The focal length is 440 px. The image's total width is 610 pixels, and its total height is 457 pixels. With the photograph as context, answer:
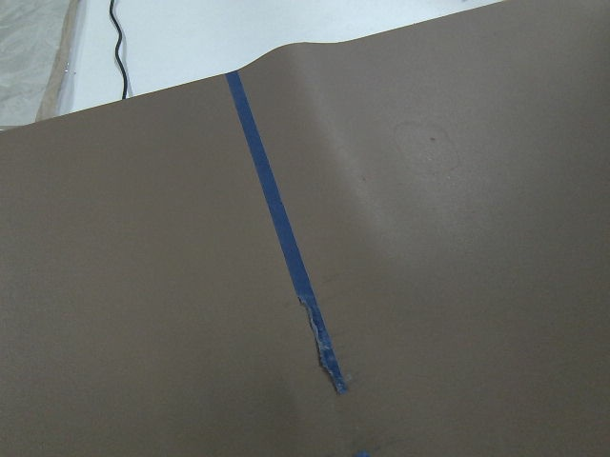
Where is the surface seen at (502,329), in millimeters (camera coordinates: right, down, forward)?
(112, 56, 252)

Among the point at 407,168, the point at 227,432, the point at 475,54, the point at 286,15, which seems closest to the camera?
the point at 227,432

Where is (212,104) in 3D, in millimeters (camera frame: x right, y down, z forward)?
(-72, -98, 343)

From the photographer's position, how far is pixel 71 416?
24.3 cm

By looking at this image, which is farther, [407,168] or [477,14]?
[477,14]

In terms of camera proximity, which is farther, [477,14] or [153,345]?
[477,14]

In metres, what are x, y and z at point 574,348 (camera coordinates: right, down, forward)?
(0.149, 0.065, 0.245)

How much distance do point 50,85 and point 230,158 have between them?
31.0 centimetres

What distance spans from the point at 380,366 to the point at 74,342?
179 millimetres

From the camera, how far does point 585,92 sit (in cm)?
33.0

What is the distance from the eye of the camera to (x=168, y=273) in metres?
0.279

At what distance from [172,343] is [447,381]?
6.15 inches

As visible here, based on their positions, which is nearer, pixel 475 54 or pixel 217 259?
pixel 217 259

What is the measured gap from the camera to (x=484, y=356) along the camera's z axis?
0.246 meters

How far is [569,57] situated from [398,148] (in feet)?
0.539

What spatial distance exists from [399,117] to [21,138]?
28.8 cm

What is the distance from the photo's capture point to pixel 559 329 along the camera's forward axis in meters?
0.250

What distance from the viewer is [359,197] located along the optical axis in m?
0.297

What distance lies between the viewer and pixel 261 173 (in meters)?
0.310

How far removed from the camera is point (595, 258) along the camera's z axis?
0.882 ft

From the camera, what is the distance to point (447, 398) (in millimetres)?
237

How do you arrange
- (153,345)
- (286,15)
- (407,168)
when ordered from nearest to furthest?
(153,345) → (407,168) → (286,15)

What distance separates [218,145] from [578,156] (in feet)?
0.826
